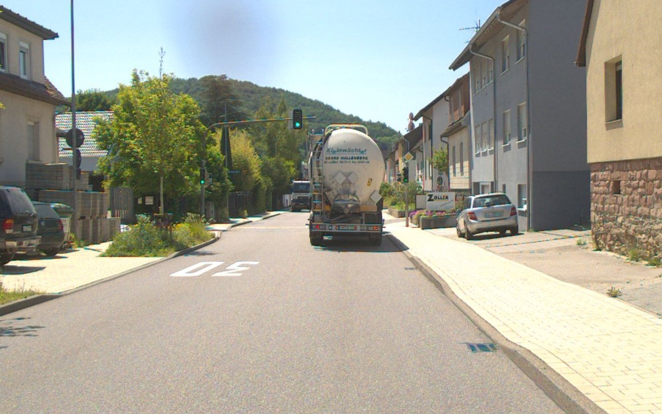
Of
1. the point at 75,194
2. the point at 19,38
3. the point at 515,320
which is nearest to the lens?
the point at 515,320

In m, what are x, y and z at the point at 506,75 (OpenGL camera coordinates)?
(6.86, 4.90, -32.32)

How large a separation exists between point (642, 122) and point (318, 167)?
38.8 ft

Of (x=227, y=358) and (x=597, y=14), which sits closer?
(x=227, y=358)

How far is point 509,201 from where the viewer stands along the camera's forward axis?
1064 inches

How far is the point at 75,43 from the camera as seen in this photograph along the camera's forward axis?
26540mm

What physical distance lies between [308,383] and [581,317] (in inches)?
169

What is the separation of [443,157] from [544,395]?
47.2m

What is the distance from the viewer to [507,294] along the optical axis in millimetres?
13145

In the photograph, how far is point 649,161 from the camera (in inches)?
657

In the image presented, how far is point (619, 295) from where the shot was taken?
1145 cm

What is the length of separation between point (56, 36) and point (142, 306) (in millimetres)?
23301

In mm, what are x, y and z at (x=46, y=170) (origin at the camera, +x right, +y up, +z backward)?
(-9368, 1140, -28052)

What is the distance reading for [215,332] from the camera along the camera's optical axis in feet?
33.3

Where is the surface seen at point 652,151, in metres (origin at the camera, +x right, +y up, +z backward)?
(6.42, 1.05, -16.31)

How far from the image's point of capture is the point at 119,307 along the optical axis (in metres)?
12.8

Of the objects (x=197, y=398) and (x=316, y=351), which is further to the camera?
(x=316, y=351)

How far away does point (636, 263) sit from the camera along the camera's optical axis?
16.6m

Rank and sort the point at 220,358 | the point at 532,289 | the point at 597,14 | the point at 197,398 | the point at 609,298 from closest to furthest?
the point at 197,398
the point at 220,358
the point at 609,298
the point at 532,289
the point at 597,14

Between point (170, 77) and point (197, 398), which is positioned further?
point (170, 77)

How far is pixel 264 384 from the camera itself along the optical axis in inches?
281

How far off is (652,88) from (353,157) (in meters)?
11.8

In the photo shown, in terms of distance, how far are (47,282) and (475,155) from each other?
27.9 meters
